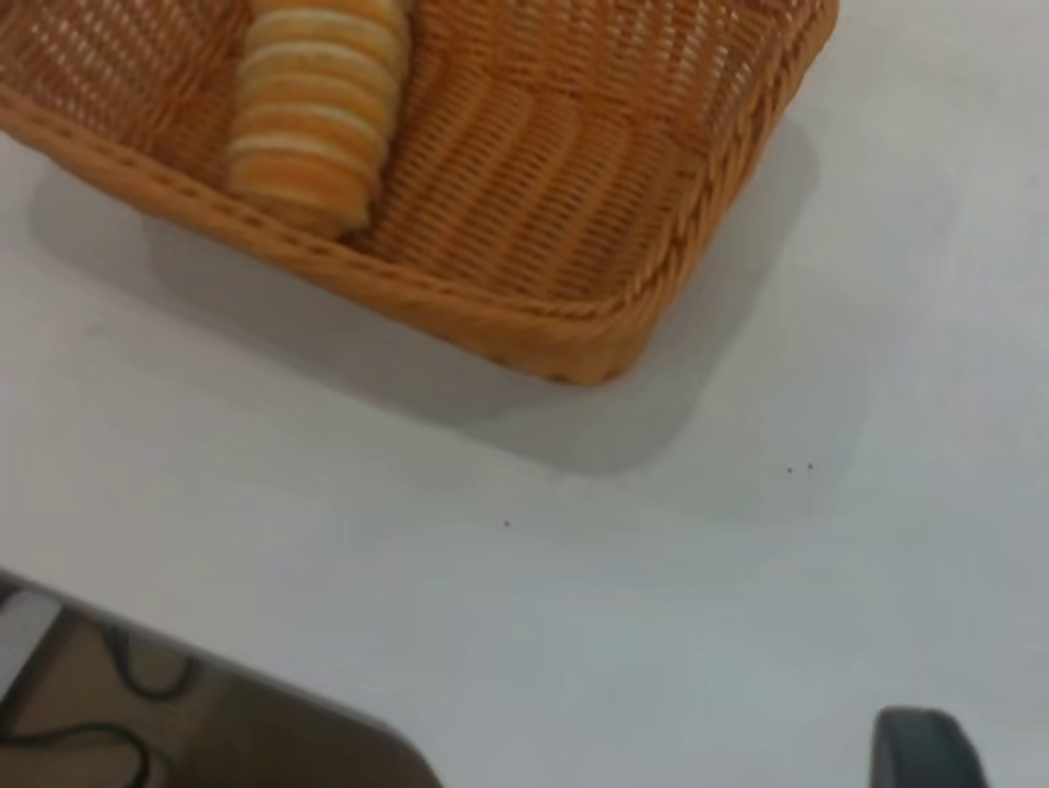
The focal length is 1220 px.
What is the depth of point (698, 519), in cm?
45.7
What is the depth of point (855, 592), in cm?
44.4
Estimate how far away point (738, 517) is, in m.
0.457
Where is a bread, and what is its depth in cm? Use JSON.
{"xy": [324, 61], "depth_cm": 47.7}
